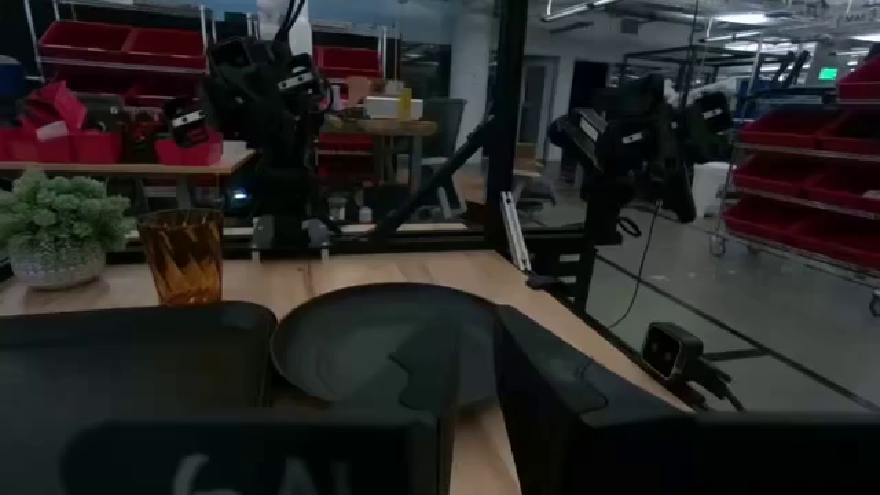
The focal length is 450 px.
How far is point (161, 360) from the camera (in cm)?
41.7
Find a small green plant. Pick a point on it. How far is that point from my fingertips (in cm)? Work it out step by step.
Where the fingertips would meet: at (484, 329), depth ~ 11.0 cm
Small green plant: at (59, 212), depth ~ 53.9 cm
Ahead = object depth - fingertip depth = 53.9 - 11.0 = 42.9 cm
Right of the fingertips ~ -48.0 cm
Down from the fingertips ~ -6.7 cm
Straight-line distance = sqrt(ahead**2 + right**2 + down**2) = sqrt(42.9**2 + (-48.0)**2 + (-6.7)**2) = 64.7 cm
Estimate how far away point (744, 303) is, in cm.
263.3
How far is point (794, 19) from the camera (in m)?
4.09
